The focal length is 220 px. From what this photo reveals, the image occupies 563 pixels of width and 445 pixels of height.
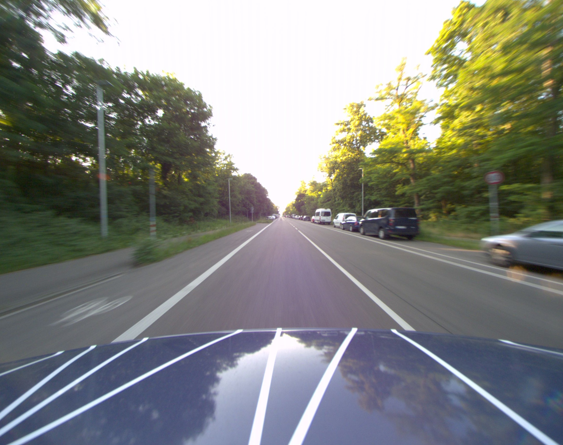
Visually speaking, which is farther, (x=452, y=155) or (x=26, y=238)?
(x=452, y=155)

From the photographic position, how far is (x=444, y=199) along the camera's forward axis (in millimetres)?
21187

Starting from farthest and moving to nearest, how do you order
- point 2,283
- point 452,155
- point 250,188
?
point 250,188 → point 452,155 → point 2,283

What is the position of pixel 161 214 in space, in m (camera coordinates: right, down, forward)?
(-11.11, -0.76, 20.53)

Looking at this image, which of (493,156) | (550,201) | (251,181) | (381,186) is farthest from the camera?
(251,181)

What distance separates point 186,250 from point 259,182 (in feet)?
195

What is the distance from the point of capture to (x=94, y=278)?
6497 millimetres

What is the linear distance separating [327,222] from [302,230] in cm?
1482

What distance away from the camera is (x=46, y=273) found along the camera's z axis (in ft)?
23.2

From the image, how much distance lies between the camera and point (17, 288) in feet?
18.4

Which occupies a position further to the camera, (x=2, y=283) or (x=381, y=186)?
(x=381, y=186)

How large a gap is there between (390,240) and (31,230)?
1784 centimetres

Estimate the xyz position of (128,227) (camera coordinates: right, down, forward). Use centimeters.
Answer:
(-970, 31, 1400)

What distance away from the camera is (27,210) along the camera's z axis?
35.7 ft

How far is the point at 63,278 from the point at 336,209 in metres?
50.1

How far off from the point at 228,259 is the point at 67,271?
517 centimetres

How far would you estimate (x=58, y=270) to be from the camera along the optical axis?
7.53m

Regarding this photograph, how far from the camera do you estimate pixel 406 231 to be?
506 inches

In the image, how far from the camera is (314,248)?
10854mm

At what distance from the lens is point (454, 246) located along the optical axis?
11.2 meters

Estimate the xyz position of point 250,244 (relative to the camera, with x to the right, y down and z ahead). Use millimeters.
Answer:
(-1791, 1259, 12832)

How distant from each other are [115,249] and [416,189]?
2598cm

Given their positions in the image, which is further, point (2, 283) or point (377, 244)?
point (377, 244)
